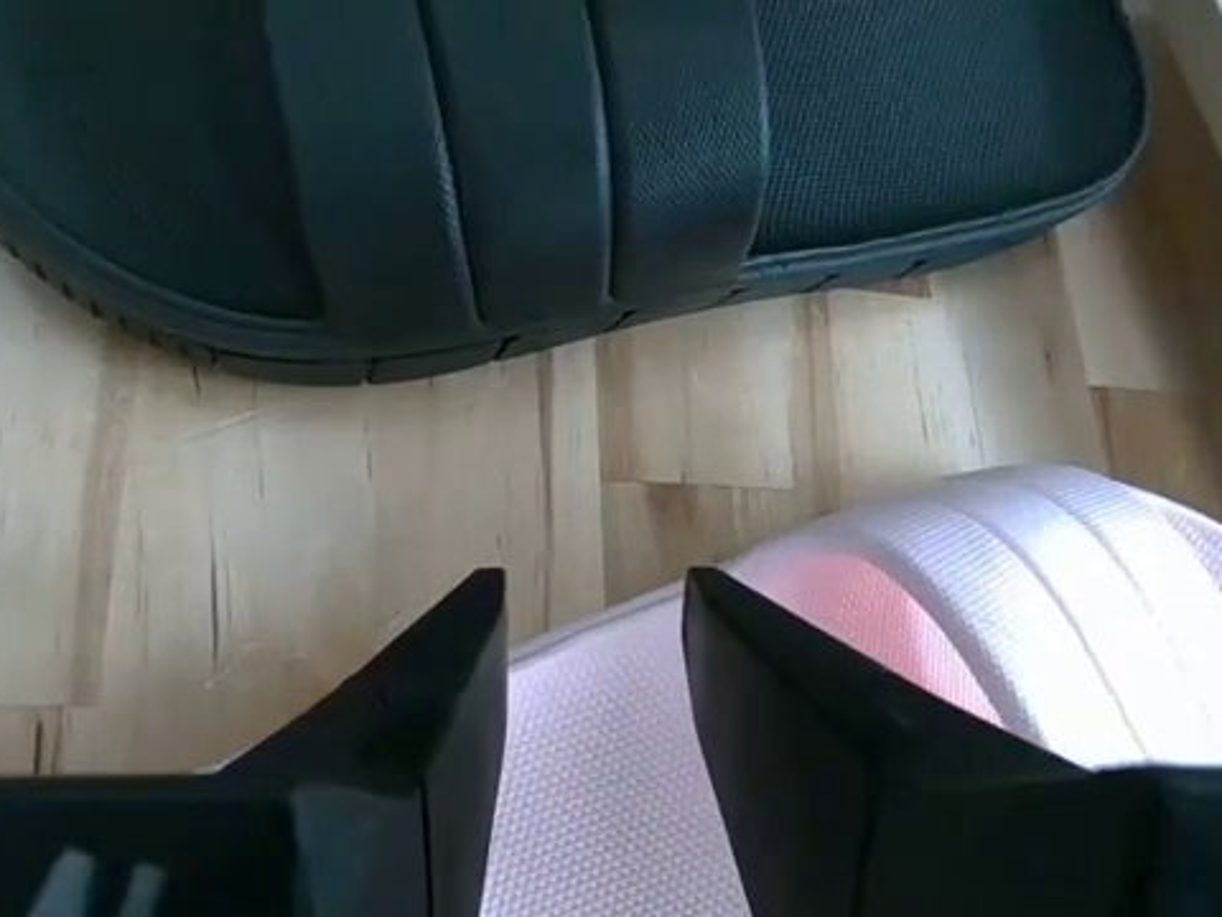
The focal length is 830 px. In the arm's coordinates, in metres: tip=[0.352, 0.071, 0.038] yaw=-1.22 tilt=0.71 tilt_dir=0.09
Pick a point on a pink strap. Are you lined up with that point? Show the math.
Pink strap: at (1050, 594)
Where the gripper would land if lowered vertically: (560, 625)
Offset right in the image: about 0.076 m
Offset up in the image: about 0.005 m
Image right, in the arm's axes = (cos(yaw), sin(yaw)) = (cos(-1.22), sin(-1.22)) = (0.344, -0.939)
Image up, in the arm's axes = (-sin(yaw), cos(yaw)) = (0.939, 0.344)
Move = offset right * image right + offset up * image up = 0.076 * (0.344, -0.939) + 0.005 * (0.939, 0.344) = (0.031, -0.070) m
Target = tip + move = (0.352, 0.071) + (0.031, -0.070) = (0.383, 0.001) m
Distance to move = sqrt(0.031^2 + (-0.070)^2) = 0.077 m
Lined up (within 0.02 m)? 0.077 >= 0.02, so no
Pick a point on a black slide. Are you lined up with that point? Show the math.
Black slide: at (352, 189)
Where the gripper would land if lowered vertically: (560, 625)
Offset right in the image: about -0.037 m
Offset up in the image: about 0.061 m
Image right, in the arm's axes = (cos(yaw), sin(yaw)) = (cos(-1.22), sin(-1.22)) = (0.344, -0.939)
Image up, in the arm's axes = (-sin(yaw), cos(yaw)) = (0.939, 0.344)
Move = offset right * image right + offset up * image up = -0.037 * (0.344, -0.939) + 0.061 * (0.939, 0.344) = (0.045, 0.056) m
Target = tip + move = (0.352, 0.071) + (0.045, 0.056) = (0.397, 0.127) m
Distance to move = sqrt(0.045^2 + 0.056^2) = 0.072 m
Lined up (within 0.02 m)? 0.072 >= 0.02, so no
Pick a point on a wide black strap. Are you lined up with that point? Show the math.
Wide black strap: at (681, 52)
Where the gripper would land if lowered vertically: (560, 625)
Offset right in the image: about 0.011 m
Offset up in the image: about 0.086 m
Image right, in the arm's axes = (cos(yaw), sin(yaw)) = (cos(-1.22), sin(-1.22)) = (0.344, -0.939)
Image up, in the arm's axes = (-sin(yaw), cos(yaw)) = (0.939, 0.344)
Move = offset right * image right + offset up * image up = 0.011 * (0.344, -0.939) + 0.086 * (0.939, 0.344) = (0.085, 0.019) m
Target = tip + move = (0.352, 0.071) + (0.085, 0.019) = (0.437, 0.090) m
Distance to move = sqrt(0.085^2 + 0.019^2) = 0.087 m
Lined up (within 0.02 m)? 0.087 >= 0.02, so no
